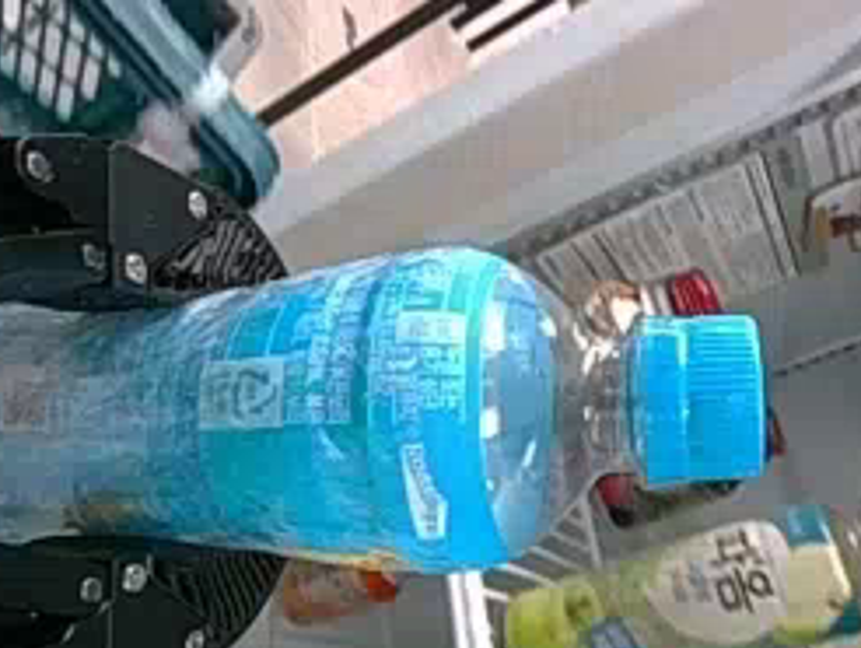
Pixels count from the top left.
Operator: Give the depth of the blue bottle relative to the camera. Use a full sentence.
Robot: Seen from the camera, the blue bottle lies at a depth of 4.9 inches.
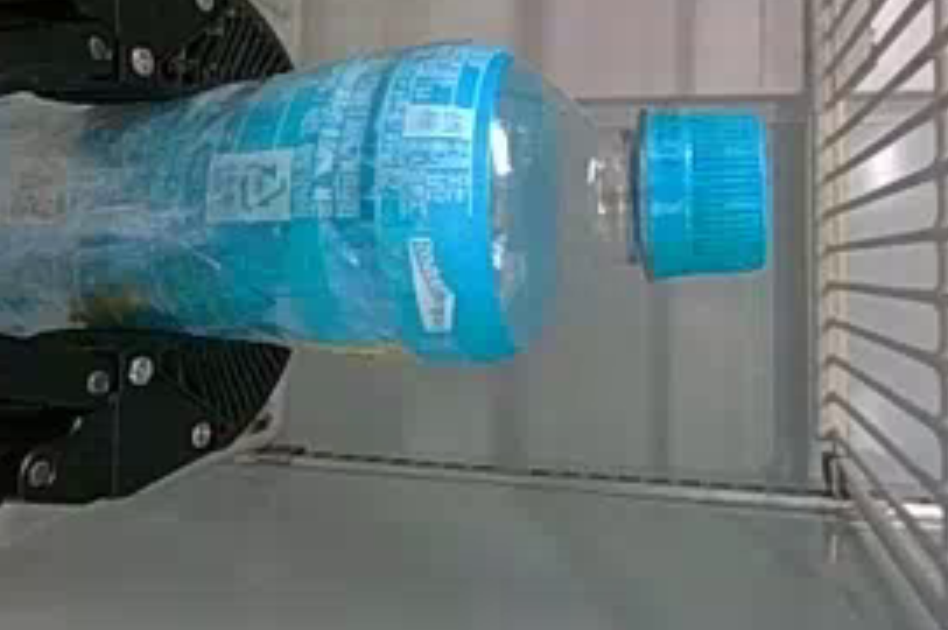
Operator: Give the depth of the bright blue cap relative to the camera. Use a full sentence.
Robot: Seen from the camera, the bright blue cap lies at a depth of 5.5 inches.
